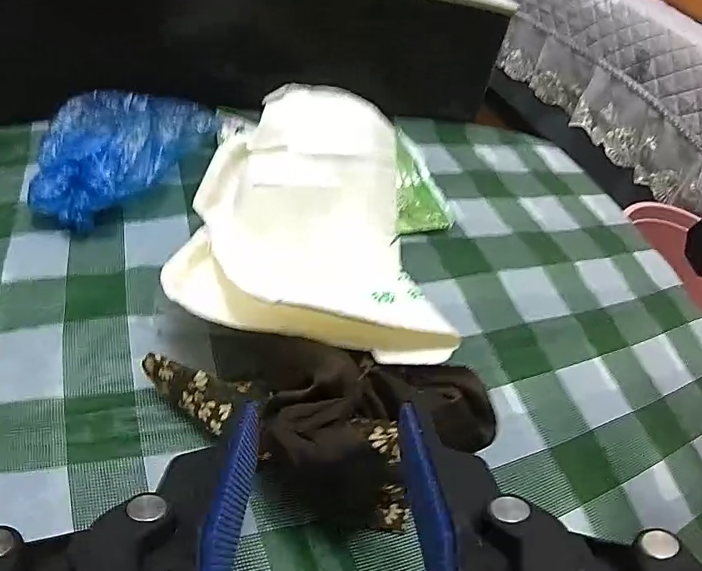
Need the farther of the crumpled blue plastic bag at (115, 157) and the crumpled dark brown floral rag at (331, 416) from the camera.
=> The crumpled blue plastic bag
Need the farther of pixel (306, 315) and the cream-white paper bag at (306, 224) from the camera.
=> The cream-white paper bag at (306, 224)
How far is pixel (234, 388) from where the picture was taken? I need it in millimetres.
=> 159 millimetres
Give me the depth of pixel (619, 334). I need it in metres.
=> 0.241 metres
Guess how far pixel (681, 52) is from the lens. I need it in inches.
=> 25.1 inches
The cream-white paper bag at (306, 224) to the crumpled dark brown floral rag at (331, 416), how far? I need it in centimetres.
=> 10.2 centimetres
